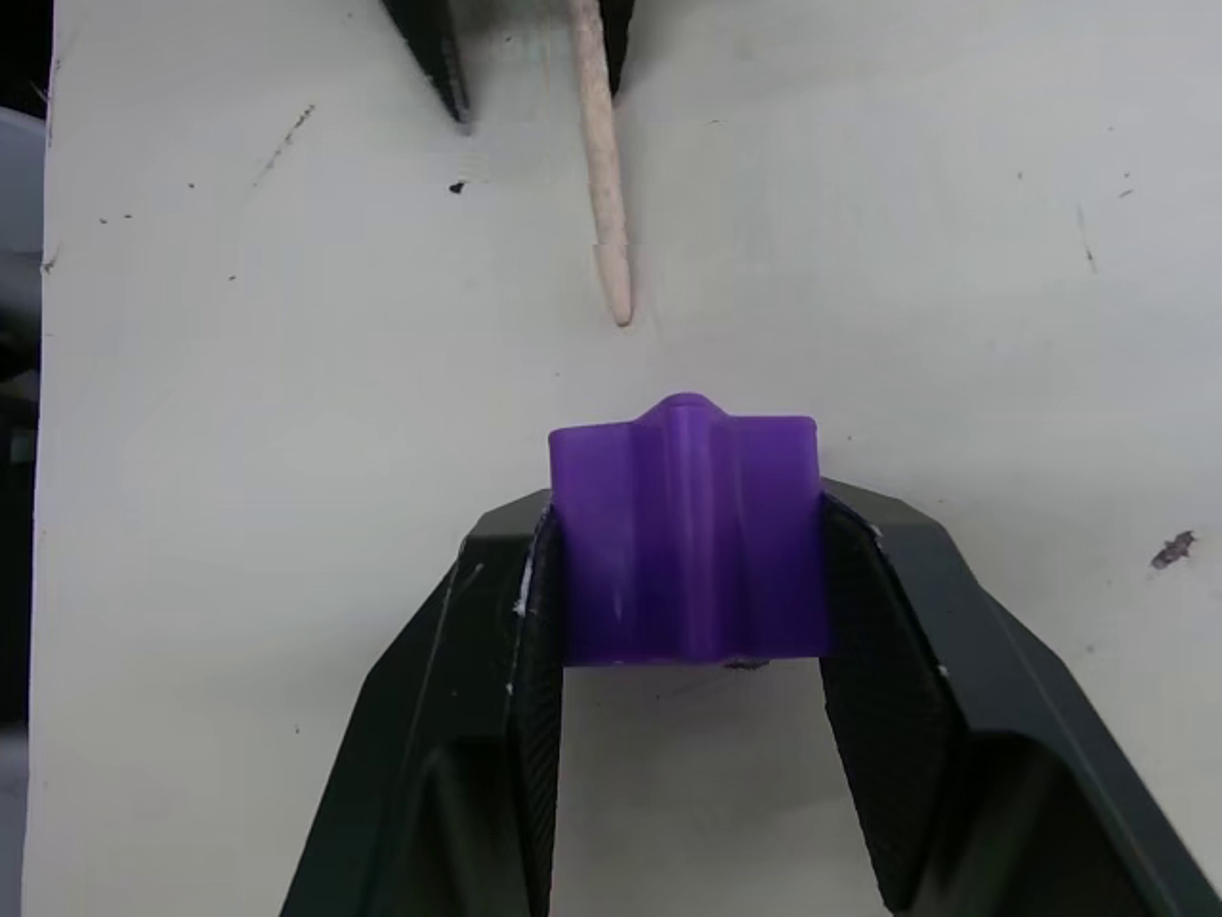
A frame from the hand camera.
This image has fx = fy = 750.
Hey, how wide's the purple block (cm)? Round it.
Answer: 3 cm.
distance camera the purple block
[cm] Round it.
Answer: 8 cm.
